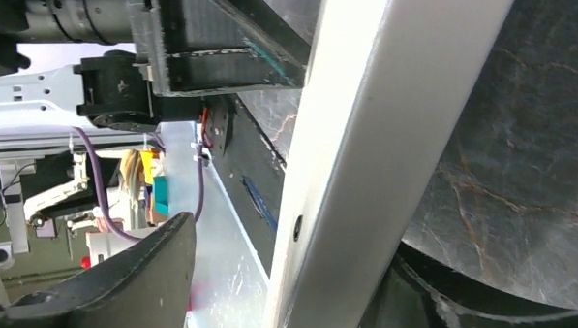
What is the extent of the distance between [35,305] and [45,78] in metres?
0.45

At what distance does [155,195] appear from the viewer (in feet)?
2.88

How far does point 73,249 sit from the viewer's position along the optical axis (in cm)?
447.8

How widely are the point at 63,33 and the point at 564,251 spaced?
0.30 metres

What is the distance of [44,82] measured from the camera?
442 millimetres

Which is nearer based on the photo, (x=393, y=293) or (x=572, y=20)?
(x=393, y=293)

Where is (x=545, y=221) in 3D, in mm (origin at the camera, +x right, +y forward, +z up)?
(100, 165, -22)

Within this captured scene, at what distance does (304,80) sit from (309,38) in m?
0.08

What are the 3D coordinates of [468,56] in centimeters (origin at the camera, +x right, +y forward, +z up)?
(2.9, 6.8, 1.7)

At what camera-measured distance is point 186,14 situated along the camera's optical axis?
233 mm

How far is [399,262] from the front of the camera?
9.5 centimetres

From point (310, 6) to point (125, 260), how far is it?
0.26m

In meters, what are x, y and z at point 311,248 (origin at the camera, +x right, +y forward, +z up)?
(0.005, 0.088, -0.018)

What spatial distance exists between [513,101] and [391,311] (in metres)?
0.12

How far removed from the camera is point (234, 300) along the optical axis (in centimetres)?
52.1

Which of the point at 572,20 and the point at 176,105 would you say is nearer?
the point at 572,20

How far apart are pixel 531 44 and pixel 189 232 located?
0.15 m

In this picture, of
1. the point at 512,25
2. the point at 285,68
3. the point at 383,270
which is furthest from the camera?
the point at 285,68

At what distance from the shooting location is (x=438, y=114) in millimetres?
73

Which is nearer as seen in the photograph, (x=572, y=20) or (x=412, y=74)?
(x=412, y=74)

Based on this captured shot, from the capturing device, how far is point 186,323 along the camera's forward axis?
809 mm

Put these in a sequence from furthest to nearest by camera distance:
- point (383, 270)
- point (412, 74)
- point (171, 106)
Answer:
point (171, 106)
point (383, 270)
point (412, 74)

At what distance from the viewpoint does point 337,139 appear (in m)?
0.08
